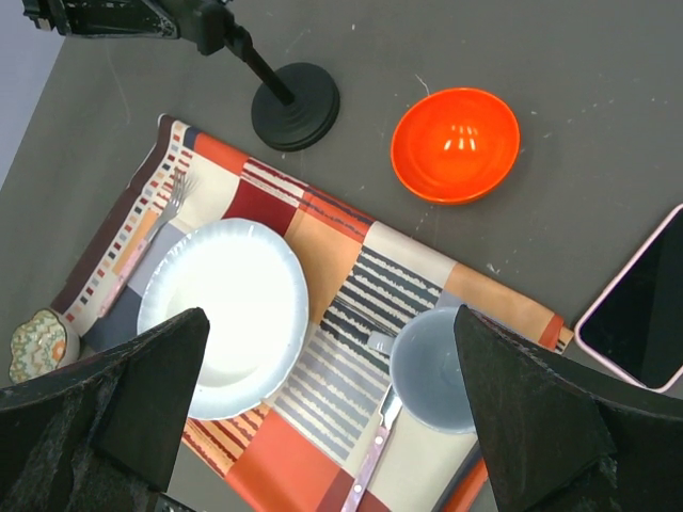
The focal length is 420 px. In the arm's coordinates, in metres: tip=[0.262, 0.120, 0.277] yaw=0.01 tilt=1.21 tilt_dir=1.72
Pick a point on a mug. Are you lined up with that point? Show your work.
Mug: at (425, 373)
Going straight down, the gripper lands at: (419, 359)
Gap right in the picture ~ 0.002 m
Gap up in the picture ~ -0.010 m
Picture right, in the arm's axes = (cos(yaw), sin(yaw)) = (cos(0.01), sin(0.01)) = (1.000, 0.010)
Picture up, in the arm's axes = (-sin(yaw), cos(yaw)) = (-0.010, 1.000)
Move = gap right * picture right + gap up * picture up = 0.002 * (1.000, 0.010) + (-0.010) * (-0.010, 1.000) = (0.002, -0.010) m
Goal = tip + move = (0.262, 0.120) + (0.002, -0.010) = (0.264, 0.110) m
Length of the move = sqrt(0.002**2 + (-0.010)**2) = 0.010 m
Lined up (within 0.02 m)? 0.010 < 0.02, so yes
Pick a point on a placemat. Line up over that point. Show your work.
Placemat: at (290, 453)
Going straight down, the gripper lands at: (419, 359)
Gap right in the picture ~ -0.143 m
Gap up in the picture ~ -0.082 m
Picture right, in the arm's axes = (cos(yaw), sin(yaw)) = (cos(0.01), sin(0.01)) = (1.000, 0.010)
Picture up, in the arm's axes = (-sin(yaw), cos(yaw)) = (-0.010, 1.000)
Move = gap right * picture right + gap up * picture up = -0.143 * (1.000, 0.010) + (-0.082) * (-0.010, 1.000) = (-0.142, -0.083) m
Goal = tip + move = (0.262, 0.120) + (-0.142, -0.083) = (0.120, 0.037) m
Length of the move = sqrt((-0.142)**2 + (-0.083)**2) = 0.164 m
Lined up to begin with (within 0.02 m)? 0.164 >= 0.02, so no
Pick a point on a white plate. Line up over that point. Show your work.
White plate: at (233, 269)
Going straight down, the gripper lands at: (419, 359)
Gap right in the picture ~ -0.211 m
Gap up in the picture ~ 0.108 m
Picture right, in the arm's axes = (cos(yaw), sin(yaw)) = (cos(0.01), sin(0.01)) = (1.000, 0.010)
Picture up, in the arm's axes = (-sin(yaw), cos(yaw)) = (-0.010, 1.000)
Move = gap right * picture right + gap up * picture up = -0.211 * (1.000, 0.010) + 0.108 * (-0.010, 1.000) = (-0.212, 0.106) m
Goal = tip + move = (0.262, 0.120) + (-0.212, 0.106) = (0.050, 0.226) m
Length of the move = sqrt((-0.212)**2 + 0.106**2) = 0.237 m
Lined up to begin with (within 0.02 m)? 0.237 >= 0.02, so no
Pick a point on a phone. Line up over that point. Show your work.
Phone: at (632, 328)
Going straight down, the gripper lands at: (419, 359)
Gap right in the picture ~ 0.162 m
Gap up in the picture ~ 0.023 m
Picture right, in the arm's axes = (cos(yaw), sin(yaw)) = (cos(0.01), sin(0.01)) = (1.000, 0.010)
Picture up, in the arm's axes = (-sin(yaw), cos(yaw)) = (-0.010, 1.000)
Move = gap right * picture right + gap up * picture up = 0.162 * (1.000, 0.010) + 0.023 * (-0.010, 1.000) = (0.162, 0.025) m
Goal = tip + move = (0.262, 0.120) + (0.162, 0.025) = (0.424, 0.145) m
Length of the move = sqrt(0.162**2 + 0.025**2) = 0.164 m
Lined up to begin with (within 0.02 m)? 0.164 >= 0.02, so no
